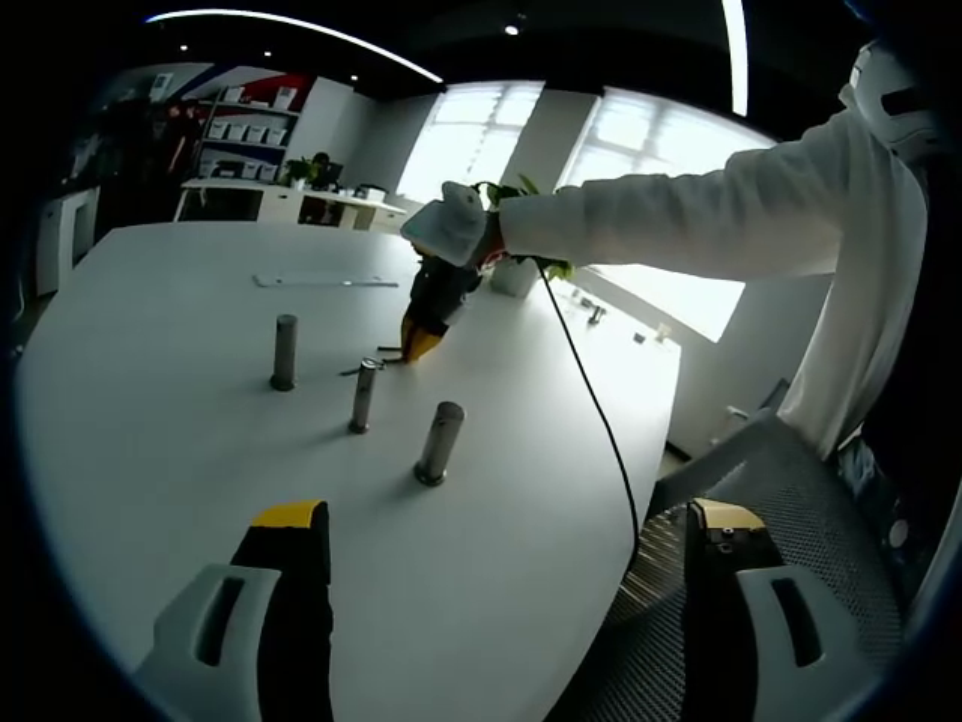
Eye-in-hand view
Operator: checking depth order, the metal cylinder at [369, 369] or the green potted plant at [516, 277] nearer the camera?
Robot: metal cylinder
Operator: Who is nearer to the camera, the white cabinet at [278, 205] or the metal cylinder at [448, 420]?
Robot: metal cylinder
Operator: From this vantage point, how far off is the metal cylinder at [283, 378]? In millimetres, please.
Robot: 232
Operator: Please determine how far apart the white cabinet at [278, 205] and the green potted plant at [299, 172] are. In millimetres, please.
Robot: 603
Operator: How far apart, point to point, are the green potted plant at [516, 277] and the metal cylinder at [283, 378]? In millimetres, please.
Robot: 749
